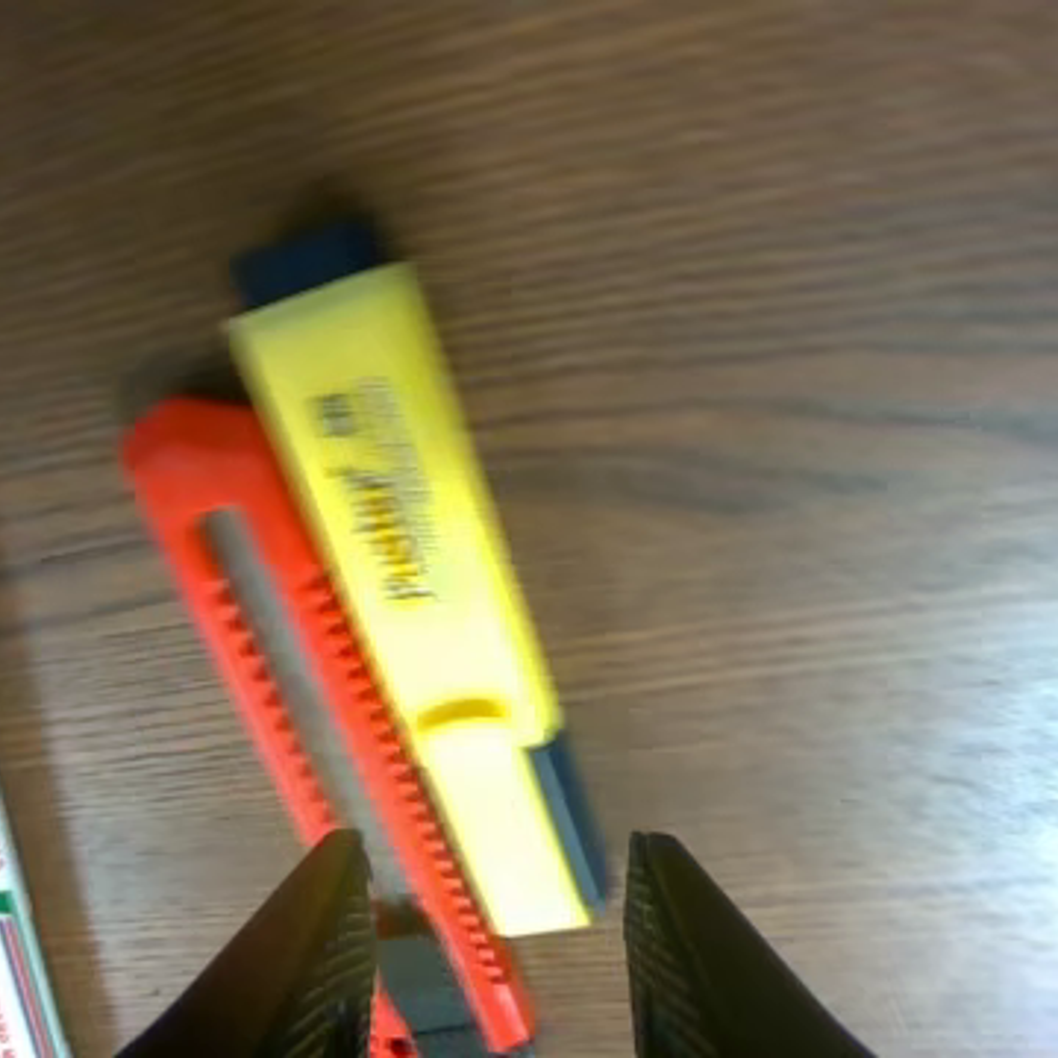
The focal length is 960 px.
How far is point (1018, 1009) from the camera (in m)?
0.168
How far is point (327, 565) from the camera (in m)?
0.148
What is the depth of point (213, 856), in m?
0.182
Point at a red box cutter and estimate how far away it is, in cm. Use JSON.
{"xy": [201, 456], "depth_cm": 14.3}
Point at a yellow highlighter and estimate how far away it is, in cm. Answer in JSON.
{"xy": [330, 336], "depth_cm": 12.9}
